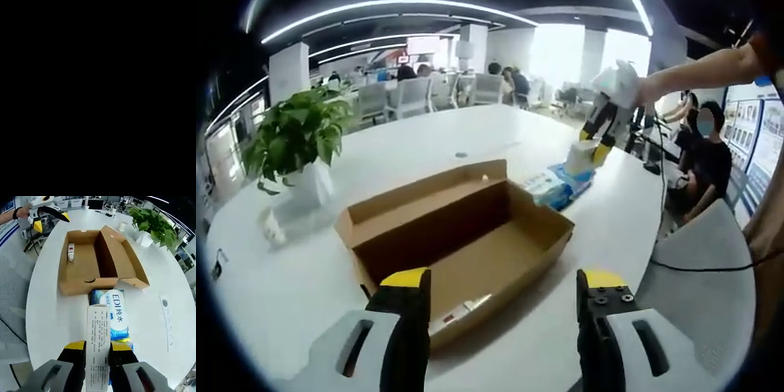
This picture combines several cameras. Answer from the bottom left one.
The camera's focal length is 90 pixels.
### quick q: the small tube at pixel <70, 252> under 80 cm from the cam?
yep

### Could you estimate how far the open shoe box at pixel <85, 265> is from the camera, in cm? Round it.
The camera is 33 cm from the open shoe box at pixel <85, 265>.

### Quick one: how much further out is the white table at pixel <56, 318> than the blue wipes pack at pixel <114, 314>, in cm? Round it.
My estimate is 4 cm.

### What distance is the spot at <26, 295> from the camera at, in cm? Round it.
Roughly 26 cm from the viewpoint.

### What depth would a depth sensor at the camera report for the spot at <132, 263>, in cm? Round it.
It's 36 cm away.

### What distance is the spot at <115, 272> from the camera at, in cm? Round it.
Looks like 23 cm.

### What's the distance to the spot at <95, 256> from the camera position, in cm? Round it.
Close to 36 cm.

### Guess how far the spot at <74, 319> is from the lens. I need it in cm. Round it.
Roughly 24 cm.

